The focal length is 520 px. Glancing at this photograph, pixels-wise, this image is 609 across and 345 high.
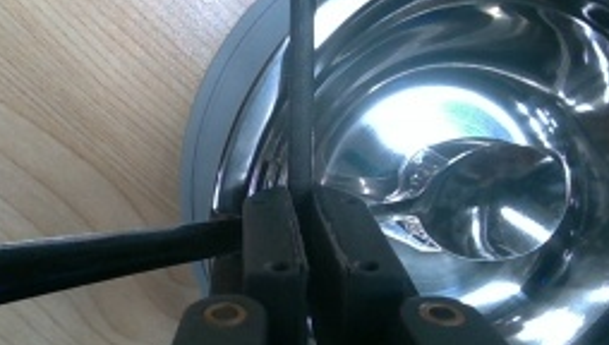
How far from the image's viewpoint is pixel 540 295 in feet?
0.538

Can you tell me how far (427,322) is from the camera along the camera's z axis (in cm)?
7.1

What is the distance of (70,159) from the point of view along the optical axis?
0.482 feet

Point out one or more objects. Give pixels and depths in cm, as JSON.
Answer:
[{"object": "bowl", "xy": [516, 94], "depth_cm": 15.4}, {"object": "thin black rod", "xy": [298, 37], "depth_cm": 8.2}]

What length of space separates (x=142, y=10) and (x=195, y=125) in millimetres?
35

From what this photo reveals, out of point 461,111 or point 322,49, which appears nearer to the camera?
point 322,49

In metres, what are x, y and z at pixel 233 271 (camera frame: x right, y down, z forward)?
(-0.012, 0.017, 0.088)

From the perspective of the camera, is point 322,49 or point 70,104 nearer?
point 322,49

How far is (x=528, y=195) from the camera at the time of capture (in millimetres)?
156

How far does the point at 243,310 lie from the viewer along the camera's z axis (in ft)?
0.231

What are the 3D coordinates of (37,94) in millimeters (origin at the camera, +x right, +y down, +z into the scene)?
(-76, -22, 143)

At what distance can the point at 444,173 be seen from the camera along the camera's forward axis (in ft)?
0.494

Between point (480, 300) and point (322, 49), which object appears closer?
point (322, 49)

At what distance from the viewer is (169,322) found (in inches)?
6.28

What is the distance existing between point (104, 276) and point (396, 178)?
0.099 m

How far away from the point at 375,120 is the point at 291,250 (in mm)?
82

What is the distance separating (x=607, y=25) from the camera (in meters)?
0.132

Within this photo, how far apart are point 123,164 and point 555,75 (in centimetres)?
12.3
